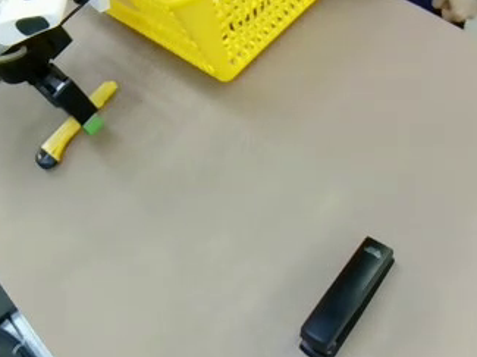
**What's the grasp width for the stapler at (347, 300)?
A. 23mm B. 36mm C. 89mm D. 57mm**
B

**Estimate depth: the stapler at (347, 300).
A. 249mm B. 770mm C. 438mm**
C

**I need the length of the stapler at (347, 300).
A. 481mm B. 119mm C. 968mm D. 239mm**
B

